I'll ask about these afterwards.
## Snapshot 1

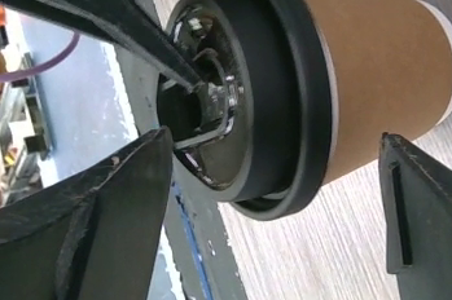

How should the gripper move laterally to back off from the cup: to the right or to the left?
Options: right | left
left
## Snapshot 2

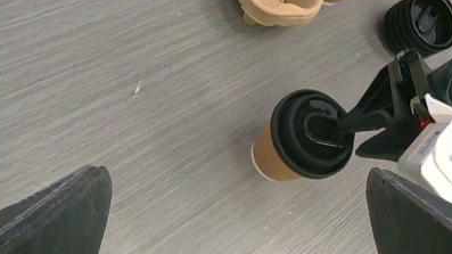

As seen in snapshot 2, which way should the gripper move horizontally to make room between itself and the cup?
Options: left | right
left
